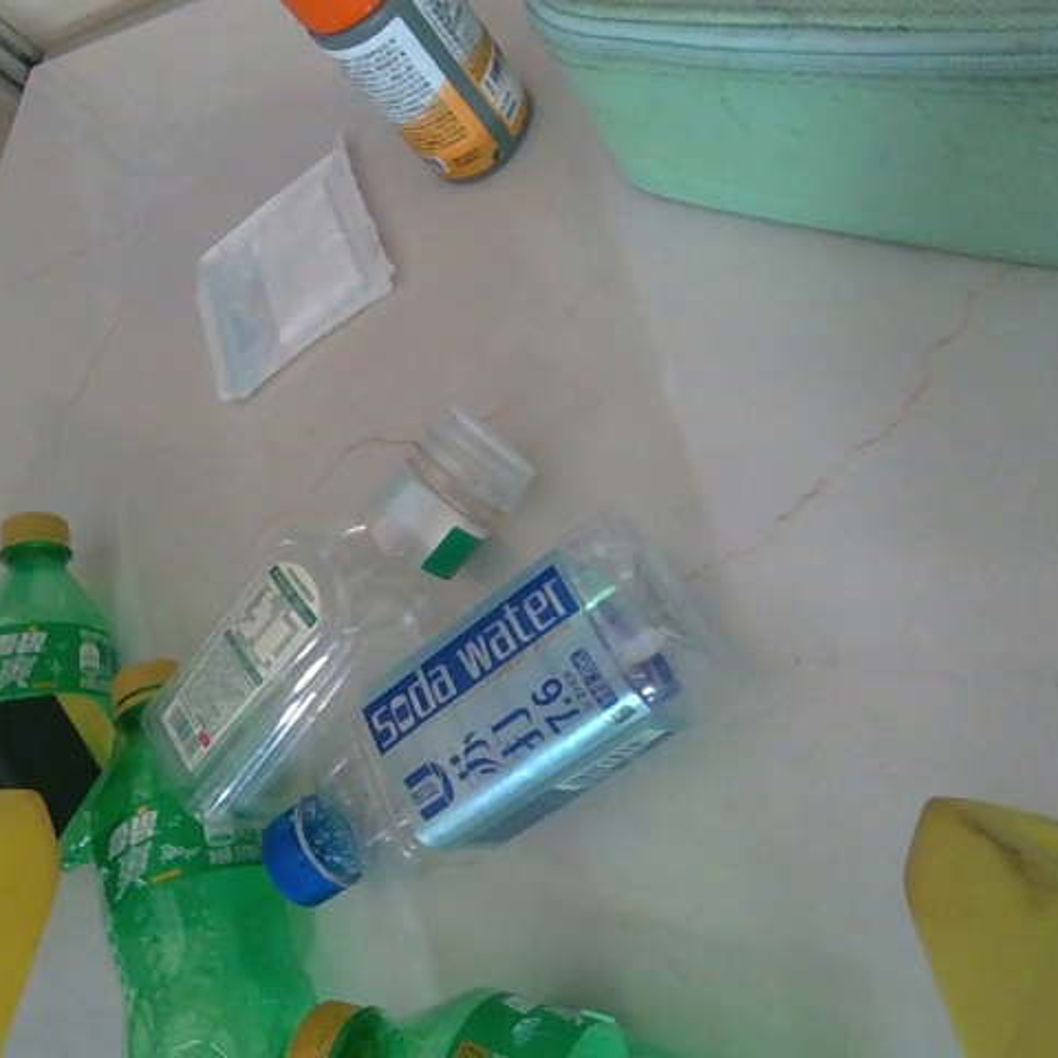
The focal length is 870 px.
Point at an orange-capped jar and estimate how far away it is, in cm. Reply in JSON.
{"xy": [422, 56], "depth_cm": 31.1}
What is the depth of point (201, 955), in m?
0.276
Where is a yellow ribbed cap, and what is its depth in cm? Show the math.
Pixel: (137, 682)
Edge pixels: (113, 696), (176, 664)
Size in the image = √((176 - 113)² + (696 - 664)²) = 71 px
True size ≈ 2.6 cm
Depth = focal length · true size / size in the image = 870 · 2.6 / 71 = 31.9 cm
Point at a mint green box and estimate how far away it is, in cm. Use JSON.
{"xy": [1006, 131], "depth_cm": 20.0}
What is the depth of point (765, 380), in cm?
28.0
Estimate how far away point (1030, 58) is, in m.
0.179
